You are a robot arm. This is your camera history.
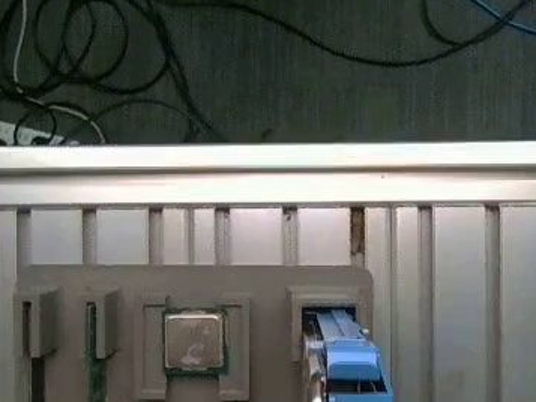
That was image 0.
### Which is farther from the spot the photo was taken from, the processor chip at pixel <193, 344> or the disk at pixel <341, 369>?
the processor chip

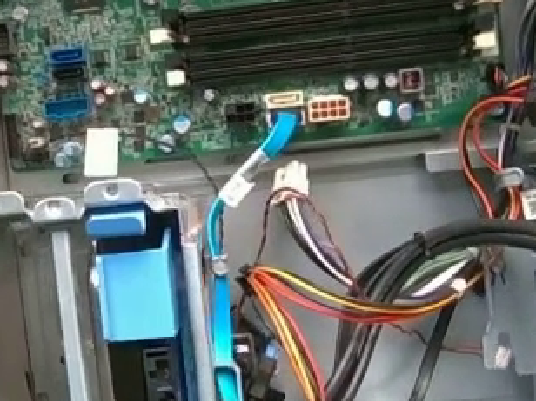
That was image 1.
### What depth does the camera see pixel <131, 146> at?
roughly 34.0cm

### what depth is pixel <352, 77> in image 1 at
roughly 33.6cm

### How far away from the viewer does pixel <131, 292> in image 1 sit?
roughly 20.2cm

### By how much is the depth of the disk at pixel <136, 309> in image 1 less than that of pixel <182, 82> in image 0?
100.3cm

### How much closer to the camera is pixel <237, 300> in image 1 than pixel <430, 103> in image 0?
83.0cm

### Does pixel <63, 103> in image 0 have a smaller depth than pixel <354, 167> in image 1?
no

